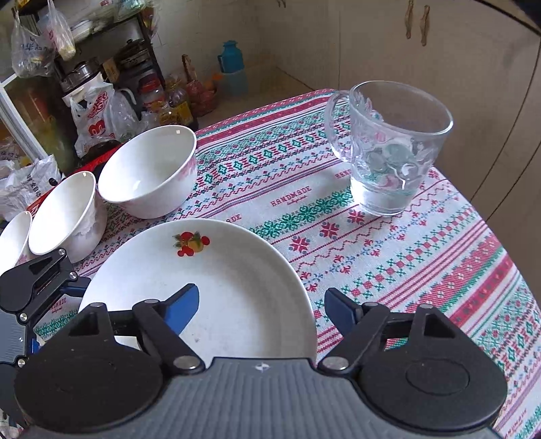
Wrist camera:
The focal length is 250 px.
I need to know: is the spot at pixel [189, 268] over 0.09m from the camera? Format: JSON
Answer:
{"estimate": true}
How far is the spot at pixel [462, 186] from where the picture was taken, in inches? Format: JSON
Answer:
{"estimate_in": 24.1}
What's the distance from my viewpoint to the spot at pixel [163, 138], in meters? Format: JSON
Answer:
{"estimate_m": 0.254}
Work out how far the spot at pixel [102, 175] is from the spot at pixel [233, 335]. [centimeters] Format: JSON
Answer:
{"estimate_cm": 20.4}
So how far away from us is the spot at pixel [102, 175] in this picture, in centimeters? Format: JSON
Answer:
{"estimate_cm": 22.1}
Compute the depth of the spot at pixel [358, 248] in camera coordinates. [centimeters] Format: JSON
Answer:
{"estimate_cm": 19.6}
